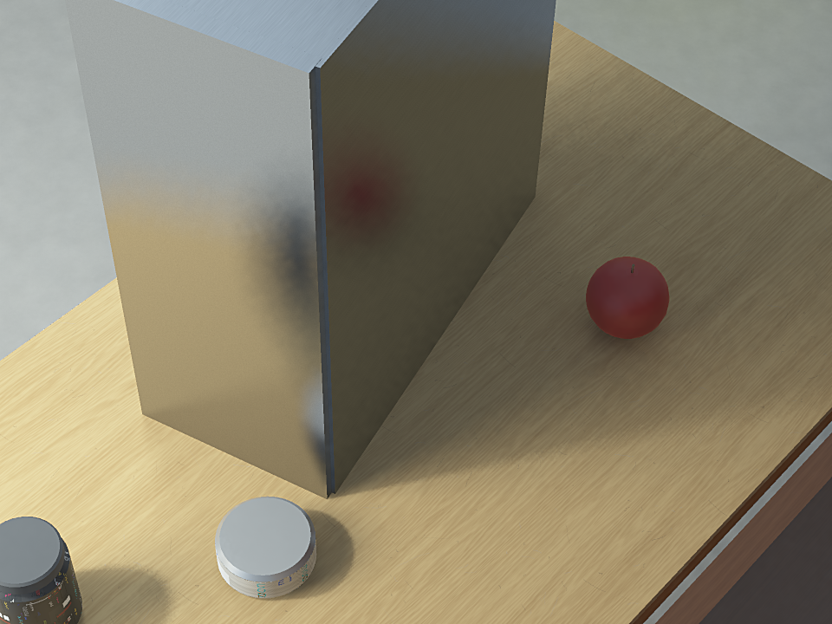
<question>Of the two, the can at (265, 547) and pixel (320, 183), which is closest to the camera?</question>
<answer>pixel (320, 183)</answer>
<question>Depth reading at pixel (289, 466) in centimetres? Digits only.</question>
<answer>142</answer>
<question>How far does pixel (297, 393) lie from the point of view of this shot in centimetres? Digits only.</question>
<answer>133</answer>
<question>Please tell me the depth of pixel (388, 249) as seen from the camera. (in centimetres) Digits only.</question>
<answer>131</answer>
